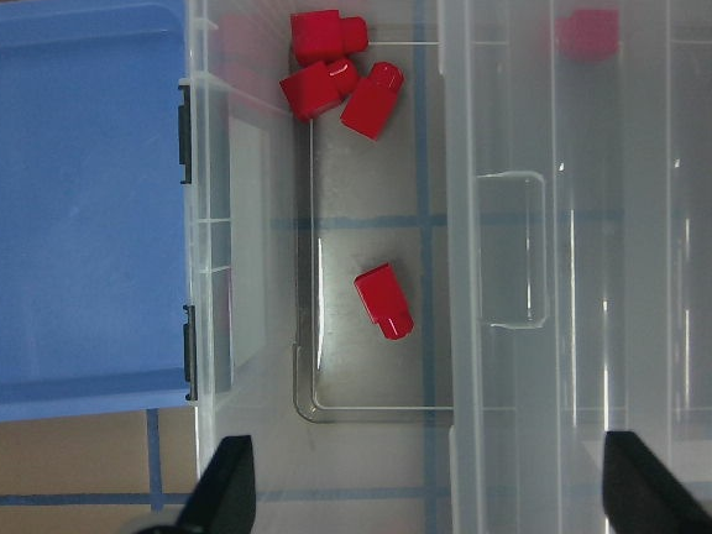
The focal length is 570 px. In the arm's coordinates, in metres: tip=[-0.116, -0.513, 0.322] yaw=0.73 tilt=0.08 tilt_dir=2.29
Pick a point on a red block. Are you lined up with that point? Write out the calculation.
Red block: pixel (378, 287)
Spot straight below the gripper: (399, 303)
Error right in the image ≈ -0.016 m
Error up in the image ≈ 0.013 m
Image right, in the arm's axes = (cos(yaw), sin(yaw)) = (cos(0.73), sin(0.73)) = (0.745, 0.667)
Image up, in the arm's axes = (-sin(yaw), cos(yaw)) = (-0.667, 0.745)
Move = error right × image right + error up × image up = -0.016 × (0.745, 0.667) + 0.013 × (-0.667, 0.745) = (-0.021, -0.001) m
Goal = tip + move = (-0.116, -0.513) + (-0.021, -0.001) = (-0.137, -0.514) m
Distance to move = √((-0.021)² + (-0.001)²) = 0.021 m
Lined up (within 0.02 m)? 0.021 ≥ 0.02, so no
